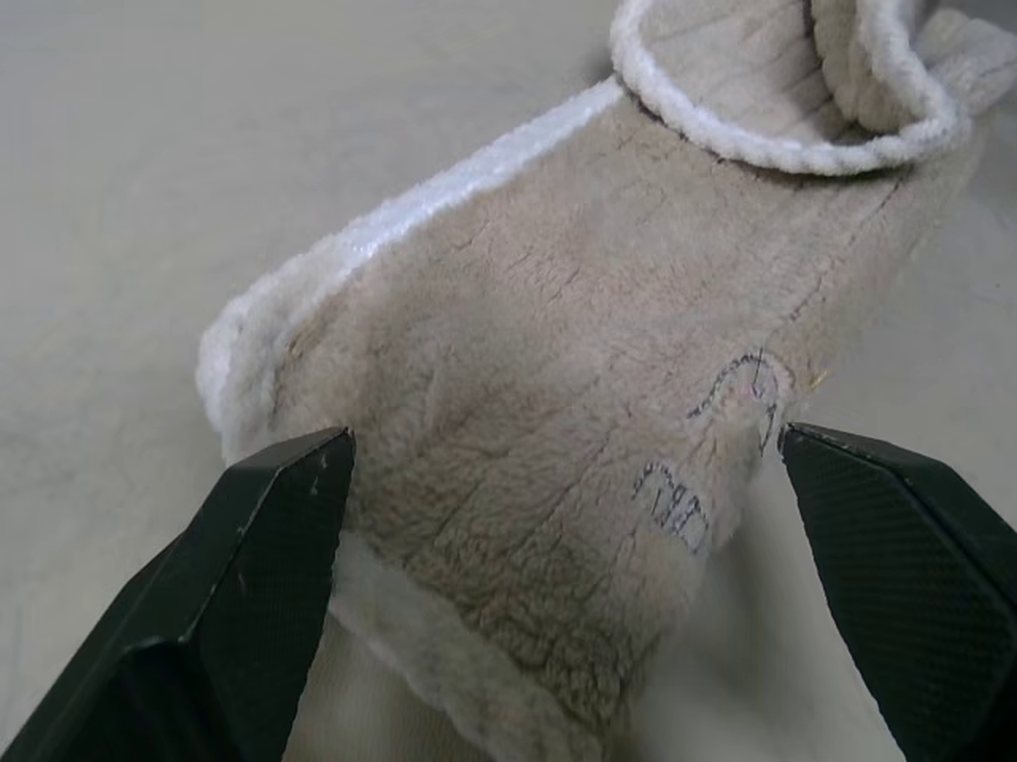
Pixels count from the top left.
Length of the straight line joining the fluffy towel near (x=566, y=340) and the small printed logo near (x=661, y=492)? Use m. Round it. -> Around 0.04 m
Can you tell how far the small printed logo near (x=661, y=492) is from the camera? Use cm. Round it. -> Around 10 cm
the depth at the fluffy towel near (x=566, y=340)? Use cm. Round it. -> Around 12 cm
